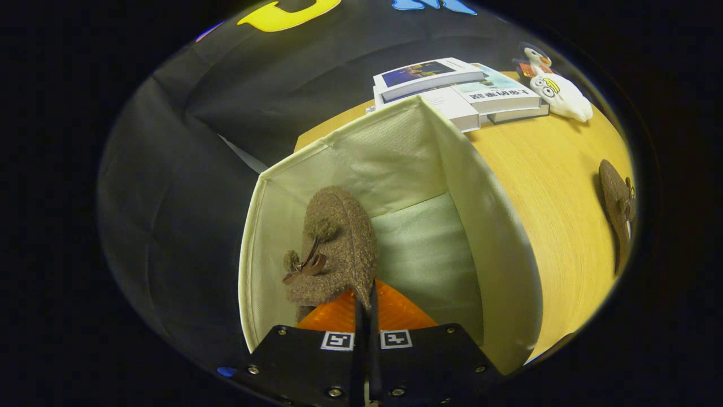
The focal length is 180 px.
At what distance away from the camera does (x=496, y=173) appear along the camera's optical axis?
0.223 metres

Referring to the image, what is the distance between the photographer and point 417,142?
0.157 m

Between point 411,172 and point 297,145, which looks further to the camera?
point 297,145

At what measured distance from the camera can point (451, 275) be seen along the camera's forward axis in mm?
200

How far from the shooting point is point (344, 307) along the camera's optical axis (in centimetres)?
9.7

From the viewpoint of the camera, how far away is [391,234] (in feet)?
0.857

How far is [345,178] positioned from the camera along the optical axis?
0.669 ft

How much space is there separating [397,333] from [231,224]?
2.650 feet

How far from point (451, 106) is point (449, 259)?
0.260 metres

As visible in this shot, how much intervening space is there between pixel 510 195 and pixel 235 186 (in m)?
0.895

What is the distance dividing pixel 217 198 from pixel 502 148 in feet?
2.958

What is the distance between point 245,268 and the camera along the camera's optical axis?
129 millimetres

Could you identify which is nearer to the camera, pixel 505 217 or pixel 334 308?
pixel 505 217

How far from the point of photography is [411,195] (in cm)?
23.8

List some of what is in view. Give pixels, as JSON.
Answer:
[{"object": "wooden table", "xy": [553, 169]}, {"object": "white plush toy", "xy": [556, 90]}, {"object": "brown fuzzy shoe", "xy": [339, 242]}, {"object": "cream fabric storage box", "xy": [492, 226]}]

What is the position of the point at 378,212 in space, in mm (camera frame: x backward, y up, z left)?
(-271, -3, -17)

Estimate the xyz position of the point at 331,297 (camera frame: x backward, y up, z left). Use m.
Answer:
(-0.105, -0.063, 0.022)

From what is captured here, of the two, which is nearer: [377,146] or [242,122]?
[377,146]
